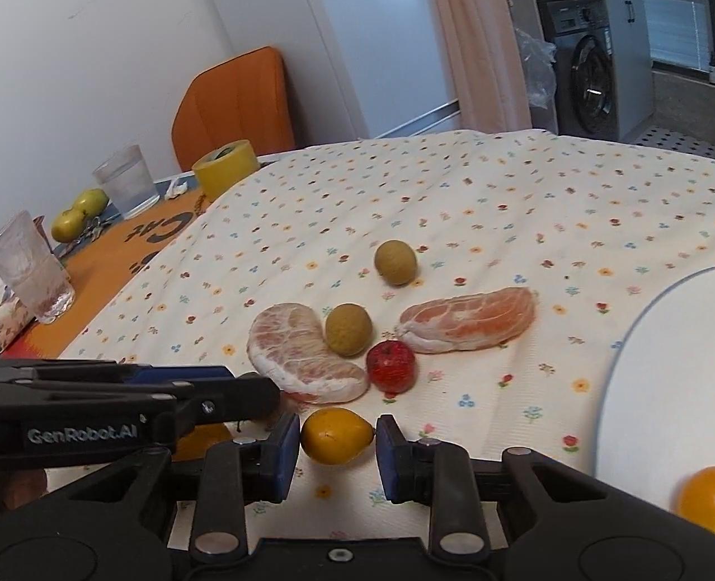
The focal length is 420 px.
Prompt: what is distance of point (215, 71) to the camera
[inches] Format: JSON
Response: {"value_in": 41.6}

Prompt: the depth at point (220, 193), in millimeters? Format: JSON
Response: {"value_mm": 476}

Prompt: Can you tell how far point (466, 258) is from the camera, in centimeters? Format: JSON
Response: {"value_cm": 25.6}

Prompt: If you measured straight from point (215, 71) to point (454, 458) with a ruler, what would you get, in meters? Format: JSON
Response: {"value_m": 1.263}

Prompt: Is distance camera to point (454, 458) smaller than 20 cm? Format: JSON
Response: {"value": true}

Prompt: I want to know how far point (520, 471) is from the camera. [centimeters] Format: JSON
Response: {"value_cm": 7.8}

